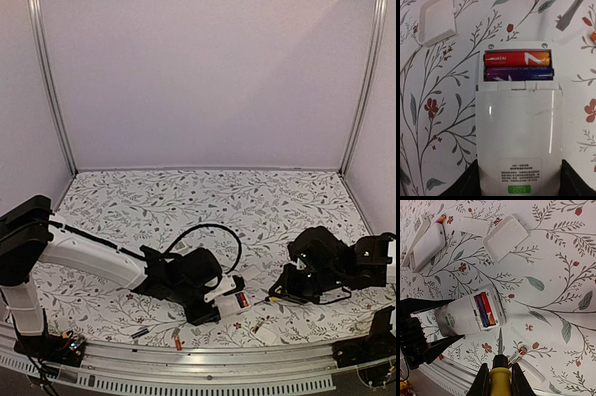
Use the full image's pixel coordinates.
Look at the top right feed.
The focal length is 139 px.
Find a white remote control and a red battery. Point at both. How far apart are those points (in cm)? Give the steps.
White remote control: at (518, 130), depth ≈ 8.0 cm
Red battery: at (517, 59), depth ≈ 8.7 cm
Gap in the image plane ≈ 4.4 cm
Depth gap = 8.7 - 8.0 = 0.7 cm
Straight-line distance = √(gap in the image plane² + depth gap²) = √(4.4² + 0.7²) = 4.5 cm
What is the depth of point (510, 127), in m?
0.080
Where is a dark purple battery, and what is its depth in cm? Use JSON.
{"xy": [519, 73], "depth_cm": 8.7}
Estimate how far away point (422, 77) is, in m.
0.102
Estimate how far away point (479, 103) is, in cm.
8.2
